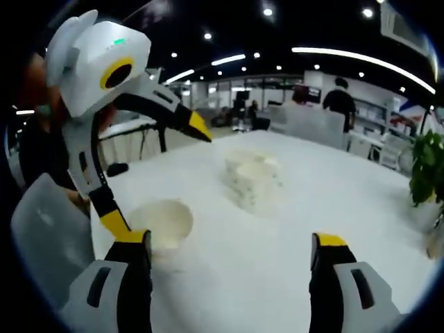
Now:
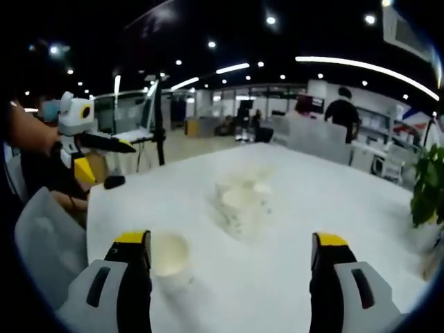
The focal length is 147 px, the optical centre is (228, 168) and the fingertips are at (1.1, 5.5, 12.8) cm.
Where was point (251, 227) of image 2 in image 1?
[263, 200]
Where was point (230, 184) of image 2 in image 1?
[241, 160]
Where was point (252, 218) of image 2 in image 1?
[265, 190]
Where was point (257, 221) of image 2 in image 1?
[269, 194]
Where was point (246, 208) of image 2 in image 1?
[259, 180]
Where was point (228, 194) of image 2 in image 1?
[241, 168]
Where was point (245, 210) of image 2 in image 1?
[258, 183]
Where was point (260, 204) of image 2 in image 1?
[272, 176]
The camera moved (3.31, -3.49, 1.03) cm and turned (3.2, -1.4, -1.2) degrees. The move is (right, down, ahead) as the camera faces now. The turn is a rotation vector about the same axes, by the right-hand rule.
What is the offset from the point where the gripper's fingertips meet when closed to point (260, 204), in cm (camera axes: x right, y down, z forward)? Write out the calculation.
Same point in image 1: (272, 176)
Lens distortion: small
Without the rotation = (272, 176) rotated by (-3.2, 1.4, 1.2) degrees = (276, 185)
Disparity in y = 185 - 204 = -19 px
Pixels from centre = 185 - 168 = 17 px
Depth = (focal length · move down - pixels from centre · move ahead) / disparity = (147 · (-3.49) - 17 · 1.03) / (-19) = (-513.03 - 17.51) / (-19) = -530.54 / (-19) = 27.9 cm
Right of the camera ≈ 6.2 cm
Down from the camera ≈ 7.0 cm
From the fingertips = (right, down, depth) - fingertips = (6.2, 7.0, 27.9) - (1.1, 5.5, 12.8) = (5.1, 1.5, 15.1) cm
Would closing now pinch that exact spot? no
